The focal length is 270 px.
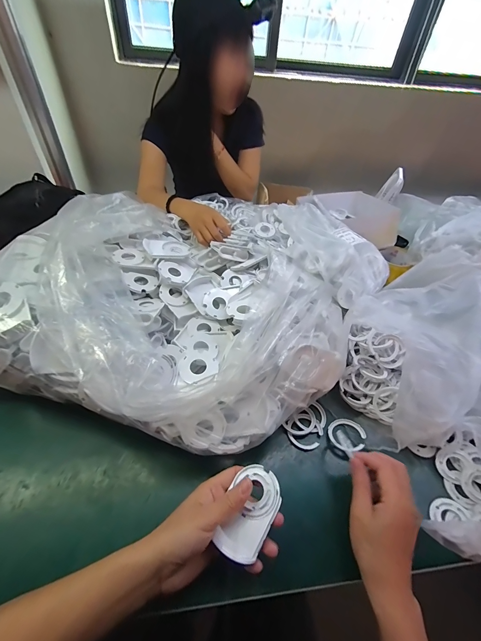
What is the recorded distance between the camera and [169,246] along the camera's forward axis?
51.5 cm

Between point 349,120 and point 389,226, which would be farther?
point 349,120

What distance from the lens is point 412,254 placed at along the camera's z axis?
2.157ft

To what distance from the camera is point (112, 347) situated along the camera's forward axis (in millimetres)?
324

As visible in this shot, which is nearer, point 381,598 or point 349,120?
point 381,598

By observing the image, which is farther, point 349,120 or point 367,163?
point 367,163

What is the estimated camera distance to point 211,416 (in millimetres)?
355

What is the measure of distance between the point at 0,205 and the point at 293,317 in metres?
0.69

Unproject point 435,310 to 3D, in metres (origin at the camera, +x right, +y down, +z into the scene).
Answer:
(0.306, -0.016, 0.430)

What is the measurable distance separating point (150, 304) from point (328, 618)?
571mm

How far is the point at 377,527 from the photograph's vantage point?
0.932ft

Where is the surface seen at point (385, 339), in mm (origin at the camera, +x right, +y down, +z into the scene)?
(223, 29, 421)

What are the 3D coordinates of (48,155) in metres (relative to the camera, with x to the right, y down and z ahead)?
(-0.521, -0.447, 0.742)

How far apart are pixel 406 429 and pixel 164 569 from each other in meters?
0.32

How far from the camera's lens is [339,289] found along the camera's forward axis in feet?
1.53

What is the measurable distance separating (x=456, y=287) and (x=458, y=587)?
3.629 ft

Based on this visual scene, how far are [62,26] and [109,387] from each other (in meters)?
1.50

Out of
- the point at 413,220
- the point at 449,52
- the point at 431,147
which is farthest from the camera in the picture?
the point at 431,147

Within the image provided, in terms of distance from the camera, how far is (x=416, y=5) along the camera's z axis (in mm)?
1184

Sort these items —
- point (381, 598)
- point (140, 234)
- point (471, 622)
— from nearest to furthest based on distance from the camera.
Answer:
point (381, 598) → point (140, 234) → point (471, 622)

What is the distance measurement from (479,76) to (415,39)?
0.46 metres

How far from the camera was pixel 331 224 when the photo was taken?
587 millimetres

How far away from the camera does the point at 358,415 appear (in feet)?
1.40
